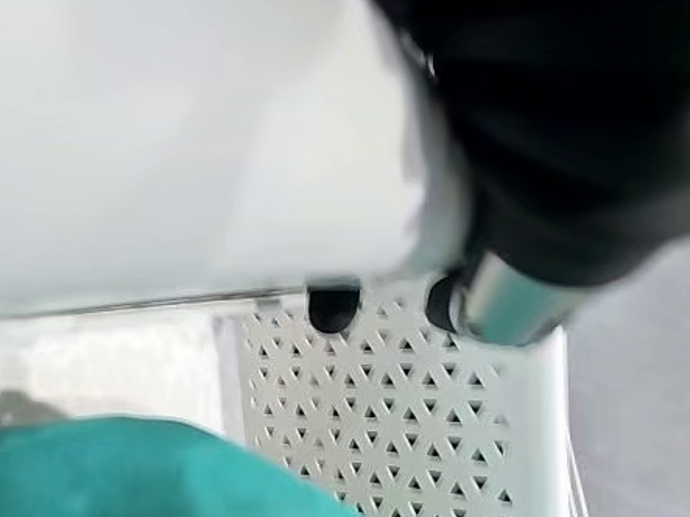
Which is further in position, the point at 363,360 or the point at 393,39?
the point at 363,360

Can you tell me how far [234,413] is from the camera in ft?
0.88

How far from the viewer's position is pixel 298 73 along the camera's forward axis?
0.185ft

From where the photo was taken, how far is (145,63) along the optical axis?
0.160ft

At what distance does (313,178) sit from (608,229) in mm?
38

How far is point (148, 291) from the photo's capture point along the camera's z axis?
0.07 meters

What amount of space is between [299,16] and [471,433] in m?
0.17

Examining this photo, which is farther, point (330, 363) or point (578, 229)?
point (330, 363)

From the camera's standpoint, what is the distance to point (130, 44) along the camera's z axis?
4.7cm

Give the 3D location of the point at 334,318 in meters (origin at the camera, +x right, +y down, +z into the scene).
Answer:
(-0.003, 0.018, 0.143)

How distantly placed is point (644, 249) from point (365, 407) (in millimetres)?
174

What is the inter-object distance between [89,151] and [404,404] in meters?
0.18

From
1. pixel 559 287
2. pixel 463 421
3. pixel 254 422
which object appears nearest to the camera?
pixel 559 287

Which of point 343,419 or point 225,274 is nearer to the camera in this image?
point 225,274

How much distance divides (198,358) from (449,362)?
13.8cm

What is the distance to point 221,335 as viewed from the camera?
268mm

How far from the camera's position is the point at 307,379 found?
0.24 m

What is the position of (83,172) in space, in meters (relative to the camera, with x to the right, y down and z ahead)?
(-0.027, -0.009, 0.051)

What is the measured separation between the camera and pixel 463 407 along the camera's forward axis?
192 mm

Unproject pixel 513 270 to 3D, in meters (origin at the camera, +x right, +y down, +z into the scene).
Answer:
(0.026, 0.002, 0.075)

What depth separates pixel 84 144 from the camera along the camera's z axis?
0.05 m

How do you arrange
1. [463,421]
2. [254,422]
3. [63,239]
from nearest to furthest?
1. [63,239]
2. [463,421]
3. [254,422]

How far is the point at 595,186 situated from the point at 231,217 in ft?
0.15
